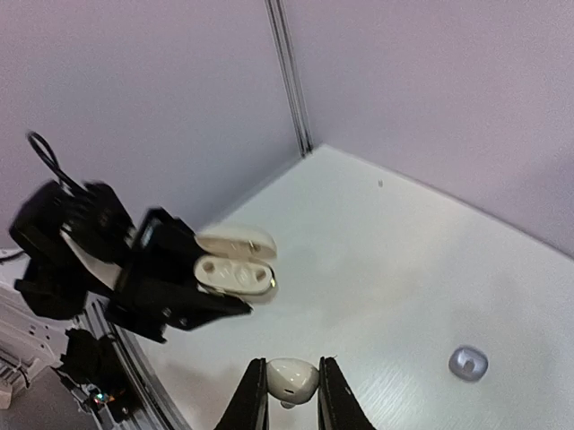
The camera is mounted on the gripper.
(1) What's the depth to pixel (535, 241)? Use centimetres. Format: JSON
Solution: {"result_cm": 49}
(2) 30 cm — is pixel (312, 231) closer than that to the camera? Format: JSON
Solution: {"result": false}
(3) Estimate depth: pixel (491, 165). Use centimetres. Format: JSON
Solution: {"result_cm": 50}
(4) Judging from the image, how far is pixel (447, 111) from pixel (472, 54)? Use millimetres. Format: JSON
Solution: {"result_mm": 132}
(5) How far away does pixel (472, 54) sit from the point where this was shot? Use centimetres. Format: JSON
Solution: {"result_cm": 40}
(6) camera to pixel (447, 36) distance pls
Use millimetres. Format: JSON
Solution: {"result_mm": 413}
